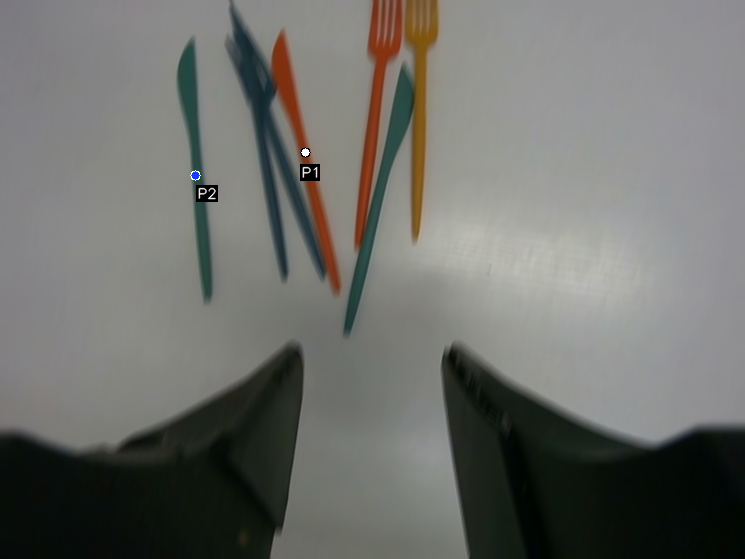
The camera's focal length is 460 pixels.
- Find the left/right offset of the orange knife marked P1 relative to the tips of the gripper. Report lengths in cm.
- 4.7 centimeters left
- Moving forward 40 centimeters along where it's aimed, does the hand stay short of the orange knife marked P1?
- no
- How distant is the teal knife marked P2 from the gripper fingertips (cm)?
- 24.3 centimeters
